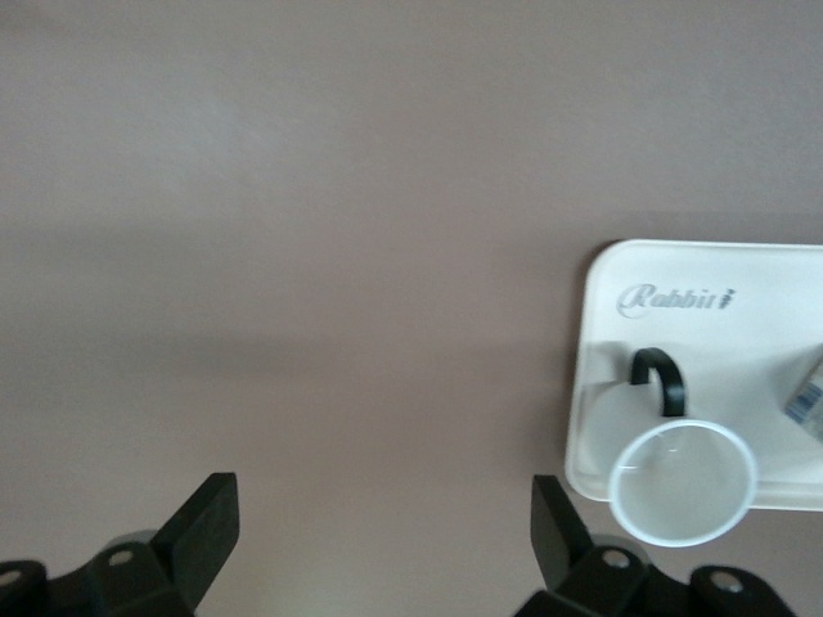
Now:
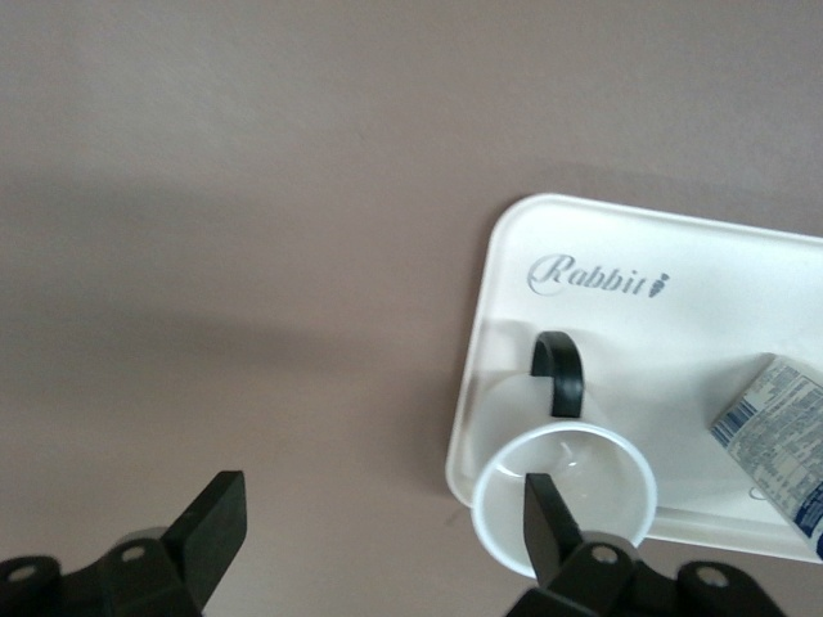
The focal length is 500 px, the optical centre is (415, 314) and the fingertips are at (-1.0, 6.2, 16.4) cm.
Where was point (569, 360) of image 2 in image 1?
[669, 371]
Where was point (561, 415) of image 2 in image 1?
[670, 415]
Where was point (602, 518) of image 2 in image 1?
[710, 495]
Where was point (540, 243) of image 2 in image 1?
[626, 278]
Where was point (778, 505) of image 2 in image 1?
out of view
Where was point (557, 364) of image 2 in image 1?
[661, 375]
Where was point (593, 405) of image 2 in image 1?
[690, 403]
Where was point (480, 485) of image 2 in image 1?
[613, 481]
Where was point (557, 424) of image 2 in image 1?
[670, 423]
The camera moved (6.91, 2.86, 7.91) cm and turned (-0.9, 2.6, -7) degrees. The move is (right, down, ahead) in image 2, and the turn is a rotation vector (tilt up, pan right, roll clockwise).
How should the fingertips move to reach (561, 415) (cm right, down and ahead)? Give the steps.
Same point in image 1: (670, 415)
Lens distortion: small
With the camera's turn undone = (670, 415) rotated by (0.9, -2.6, 7) degrees = (628, 433)
Shift in x = 628 − 561 = 67 px
Pixels from centre = 628 − 415 = 213 px
Depth = (focal length × move right − pixels from centre × move ahead) / shift = (500 × 6.91 − 213 × 7.91) / 67 = (3455 − 1684.83) / 67 = 1770.17 / 67 = 26.4 cm
Right of the camera = (x − centre x) × depth / focal length = (561 − 415) × 26.4 / 500 = 7.7 cm
Down from the camera = (y − centre y) × depth / focal length = (415 − 314) × 26.4 / 500 = 5.3 cm
Offset = (right, down, depth) − fingertips = (7.7, 5.3, 26.4) − (-1.0, 6.2, 16.4) = (8.7, -0.9, 10.0) cm
Is that point where the fingertips would close? no
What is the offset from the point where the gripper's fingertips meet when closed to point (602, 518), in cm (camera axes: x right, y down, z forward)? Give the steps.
Same point in image 1: (710, 495)
Lens distortion: small
With the camera's turn undone = (710, 495) rotated by (0.9, -2.6, 7) degrees = (656, 514)
Shift in x = 656 − 602 = 54 px
Pixels from centre = 656 − 415 = 241 px
Depth = (focal length × move right − pixels from centre × move ahead) / shift = (500 × 6.91 − 241 × 7.91) / 54 = (3455 − 1906.31) / 54 = 1548.69 / 54 = 28.7 cm
Right of the camera ≈ 10.8 cm
Down from the camera ≈ 11.9 cm
Offset = (right, down, depth) − fingertips = (10.8, 11.9, 28.7) − (-1.0, 6.2, 16.4) = (11.8, 5.7, 12.3) cm
Is that point where the fingertips would close? no
